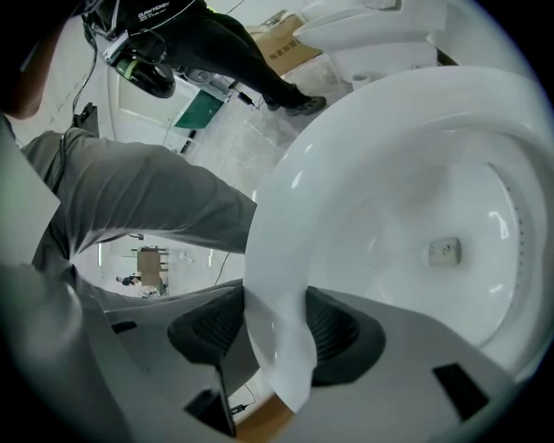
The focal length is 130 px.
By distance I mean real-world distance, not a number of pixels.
Straight-line distance, the spot at (x=249, y=166) to the spot at (x=248, y=302): 97.7 cm.
From the viewpoint of this photo, the spot at (x=192, y=151) is 227.1 cm away.
By my estimate, the spot at (x=248, y=302) is 8.0 cm from the camera.
In the real scene, the spot at (x=306, y=111) and the spot at (x=183, y=264) are separated by 224.2 cm, point to point.
From where the picture was taken, the spot at (x=249, y=166) is about 91.5 cm away.
Along the camera's viewing axis, the spot at (x=183, y=264) is 164.3 cm out.
Between the spot at (x=211, y=147) and the spot at (x=237, y=150), the one more in the foreground is the spot at (x=237, y=150).
